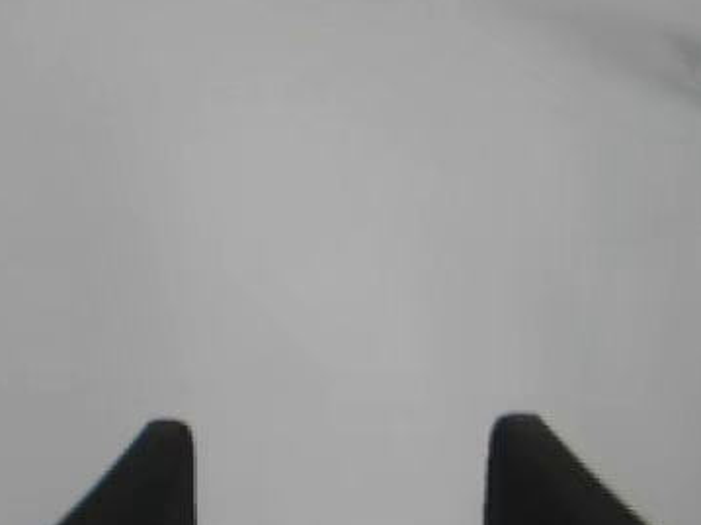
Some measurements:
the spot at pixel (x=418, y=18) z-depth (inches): 24
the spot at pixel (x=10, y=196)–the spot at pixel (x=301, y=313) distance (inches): 7
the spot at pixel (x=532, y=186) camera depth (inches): 20
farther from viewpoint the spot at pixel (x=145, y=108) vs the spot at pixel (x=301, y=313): spot at pixel (x=145, y=108)
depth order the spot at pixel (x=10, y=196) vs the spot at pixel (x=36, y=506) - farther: spot at pixel (x=10, y=196)
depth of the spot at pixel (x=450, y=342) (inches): 17
